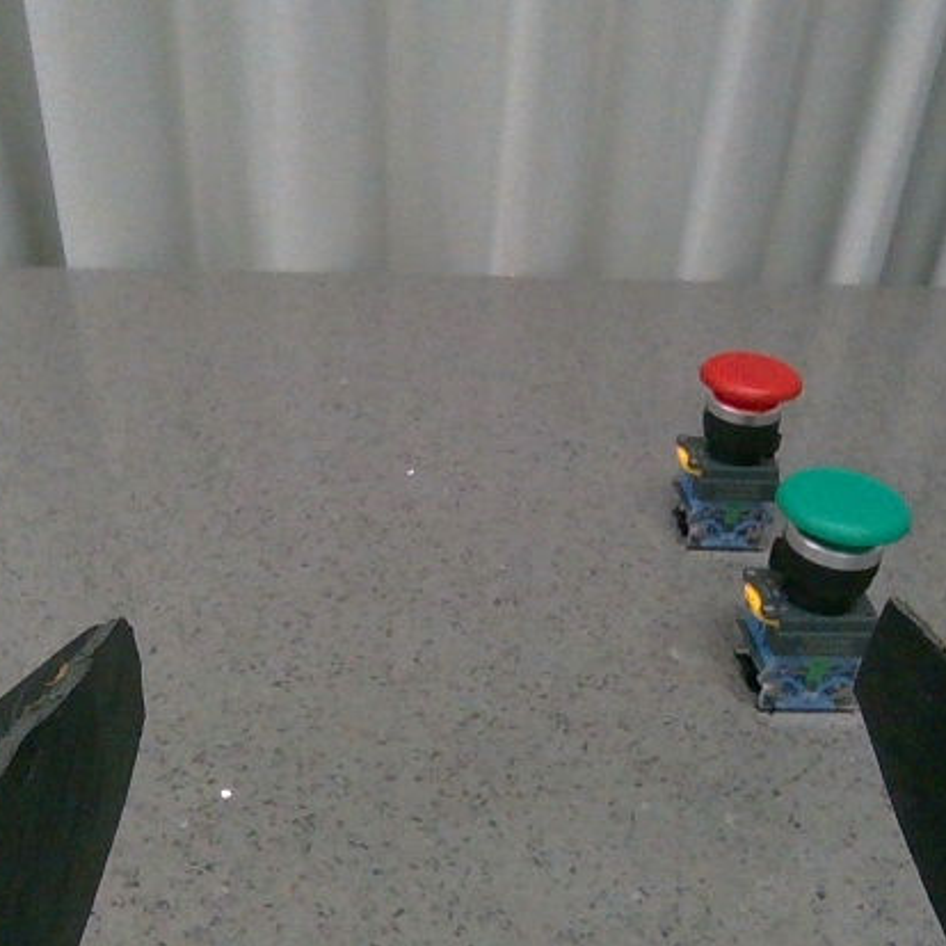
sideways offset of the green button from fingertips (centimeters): right 12
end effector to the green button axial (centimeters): 14
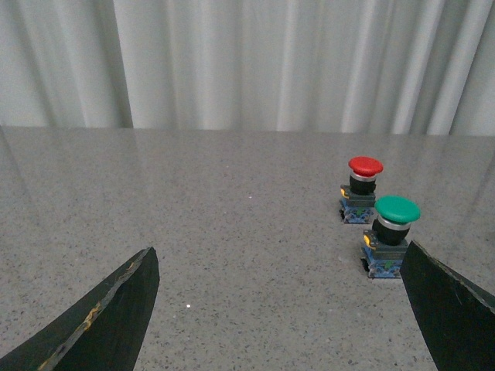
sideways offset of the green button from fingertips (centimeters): right 12
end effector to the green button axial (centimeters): 14
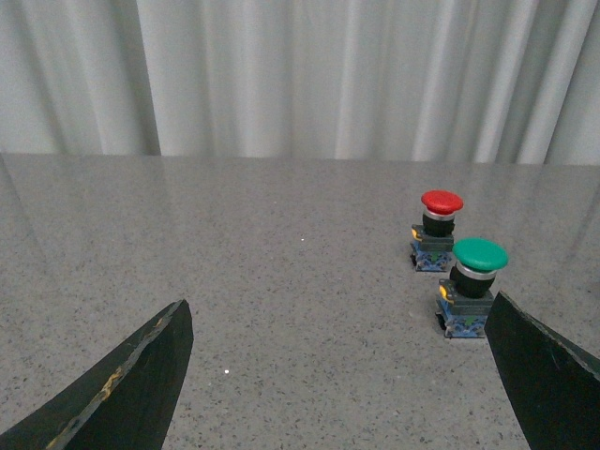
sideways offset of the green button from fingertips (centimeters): right 12
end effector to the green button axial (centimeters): 14
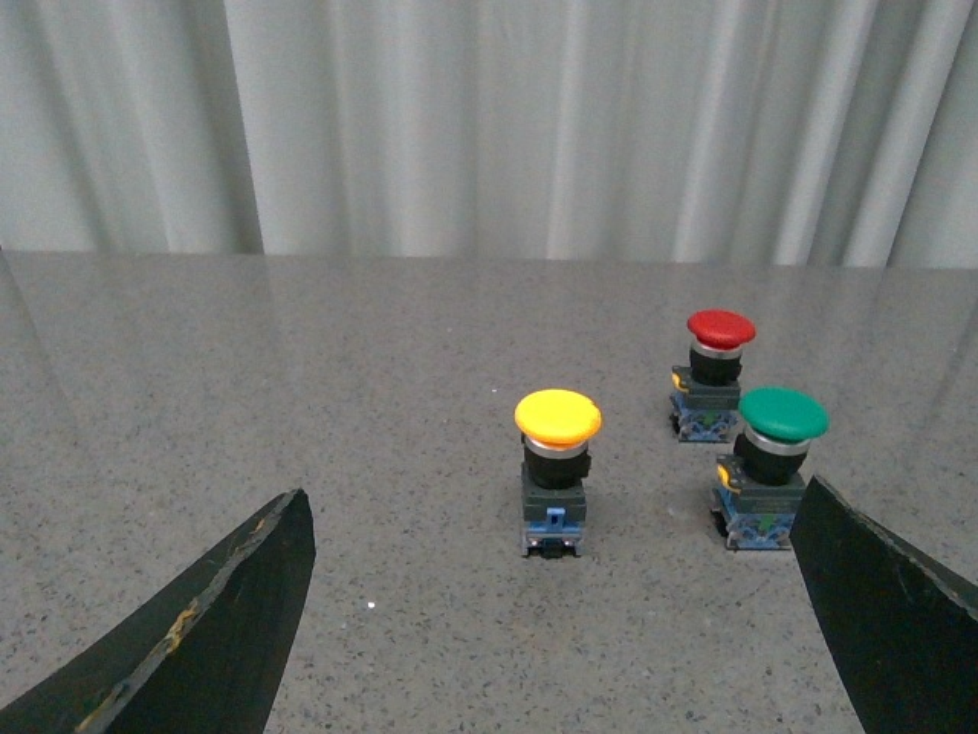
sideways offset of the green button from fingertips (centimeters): right 12
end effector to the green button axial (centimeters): 14
